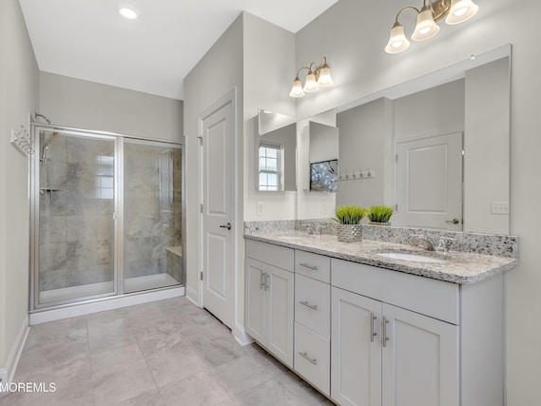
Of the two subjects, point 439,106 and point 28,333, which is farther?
point 28,333

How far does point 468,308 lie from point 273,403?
118 centimetres

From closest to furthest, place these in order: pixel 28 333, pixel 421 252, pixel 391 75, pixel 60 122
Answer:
pixel 421 252 → pixel 391 75 → pixel 28 333 → pixel 60 122

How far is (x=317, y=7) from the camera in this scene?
7.32 ft

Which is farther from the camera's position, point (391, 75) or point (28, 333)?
point (28, 333)

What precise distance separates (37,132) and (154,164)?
1216 mm

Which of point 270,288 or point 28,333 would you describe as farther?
point 28,333

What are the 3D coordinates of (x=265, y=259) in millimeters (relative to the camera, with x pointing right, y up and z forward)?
(-36, -411, 2027)

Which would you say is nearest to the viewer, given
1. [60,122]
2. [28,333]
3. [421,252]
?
[421,252]

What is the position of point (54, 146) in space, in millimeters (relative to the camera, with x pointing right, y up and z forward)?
(-2444, 635, 3086)

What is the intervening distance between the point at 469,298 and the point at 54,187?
3920 mm

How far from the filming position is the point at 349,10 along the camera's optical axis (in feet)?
6.81

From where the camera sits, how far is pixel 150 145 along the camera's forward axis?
348 cm

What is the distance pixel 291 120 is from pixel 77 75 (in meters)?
2.71

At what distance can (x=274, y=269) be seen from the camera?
76.2 inches

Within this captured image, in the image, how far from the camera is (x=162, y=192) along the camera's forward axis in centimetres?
368

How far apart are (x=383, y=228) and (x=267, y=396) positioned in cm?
127

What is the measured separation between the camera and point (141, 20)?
7.68ft

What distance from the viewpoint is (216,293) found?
276cm

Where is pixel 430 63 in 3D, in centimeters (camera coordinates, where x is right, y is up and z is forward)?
(92, 81, 162)

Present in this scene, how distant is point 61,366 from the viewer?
6.43 ft

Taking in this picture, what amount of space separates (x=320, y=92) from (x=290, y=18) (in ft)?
2.30

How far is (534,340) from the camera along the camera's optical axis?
4.04 ft
